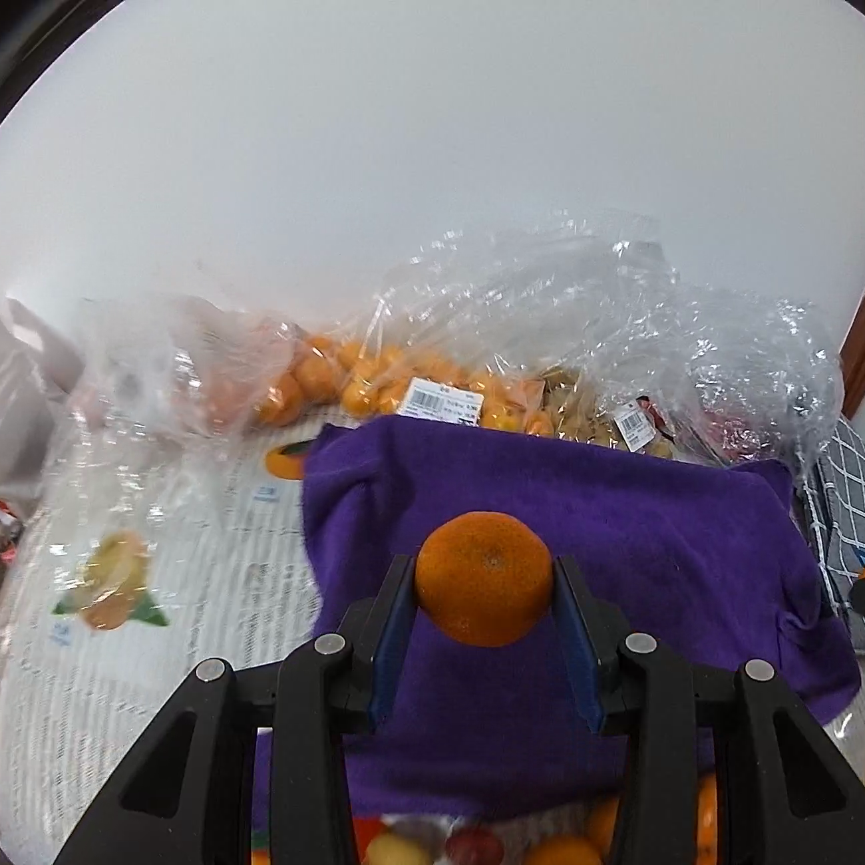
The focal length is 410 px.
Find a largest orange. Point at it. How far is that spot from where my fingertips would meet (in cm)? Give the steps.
Where the fingertips would meet: pixel (483, 568), depth: about 13.1 cm
Largest orange: pixel (484, 571), depth: about 10.7 cm
Ahead = object depth - fingertip depth = 10.7 - 13.1 = -2.4 cm
Right of the fingertips: about 0.0 cm
Down from the fingertips: about -0.5 cm
Distance = sqrt(ahead^2 + right^2 + down^2) = sqrt((-2.4)^2 + 0.0^2 + (-0.5)^2) = 2.5 cm
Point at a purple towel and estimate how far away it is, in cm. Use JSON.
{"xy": [698, 553], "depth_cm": 26.4}
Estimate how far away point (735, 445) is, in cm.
33.5
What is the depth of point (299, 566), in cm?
20.3
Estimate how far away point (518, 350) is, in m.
0.329
